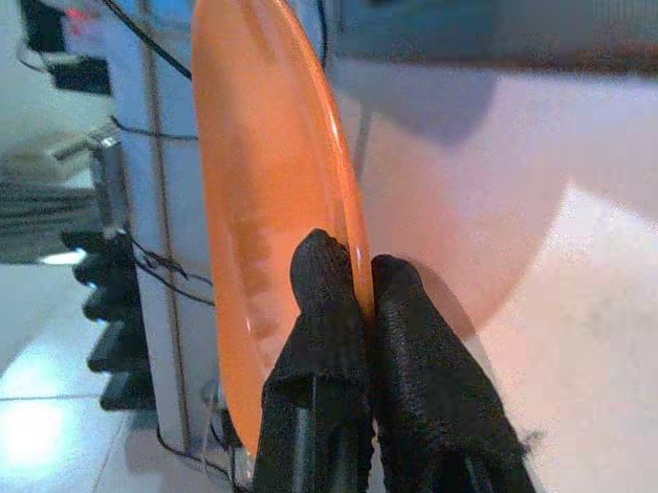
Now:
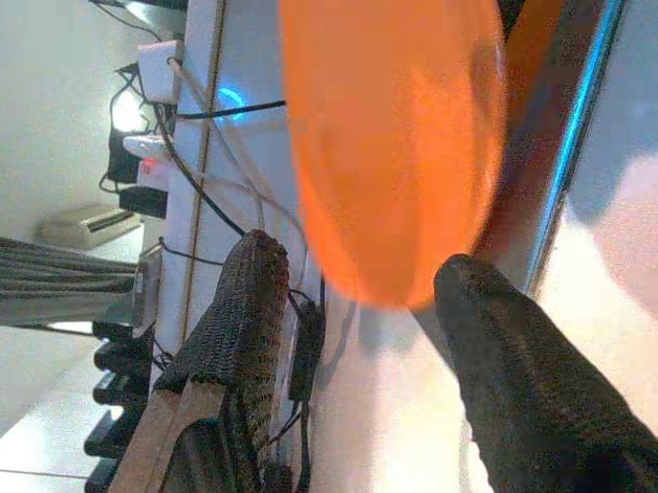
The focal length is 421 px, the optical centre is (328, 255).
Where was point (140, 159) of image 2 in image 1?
[64, 15]
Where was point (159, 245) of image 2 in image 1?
[113, 125]
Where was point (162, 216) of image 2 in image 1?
[108, 90]
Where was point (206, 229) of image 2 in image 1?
[165, 94]
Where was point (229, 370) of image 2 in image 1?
on the gripper
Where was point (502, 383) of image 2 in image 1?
on the gripper
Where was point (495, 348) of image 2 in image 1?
on the gripper
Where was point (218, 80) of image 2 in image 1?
out of view
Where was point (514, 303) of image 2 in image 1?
on the gripper
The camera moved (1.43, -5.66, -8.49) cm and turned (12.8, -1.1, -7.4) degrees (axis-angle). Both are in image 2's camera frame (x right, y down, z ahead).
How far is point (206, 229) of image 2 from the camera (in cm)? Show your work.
In image 1: (165, 94)
Lens distortion: small
With the camera's turn undone = (165, 94) rotated by (-12.8, 1.1, 7.4) degrees = (199, 178)
Disparity in y = 178 - 229 = -51 px
Pixels from centre = 178 - 255 = -77 px
Depth = (focal length * move down - pixels from centre * move ahead) / disparity = (421 * (-5.66) - (-77) * (-8.49)) / (-51) = (-2382.86 - 653.73) / (-51) = -3036.59 / (-51) = 59.5 cm
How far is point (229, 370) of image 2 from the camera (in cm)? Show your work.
In image 1: it moves with the camera, so can't triangulate
Estimated depth ≈ 6.4 cm
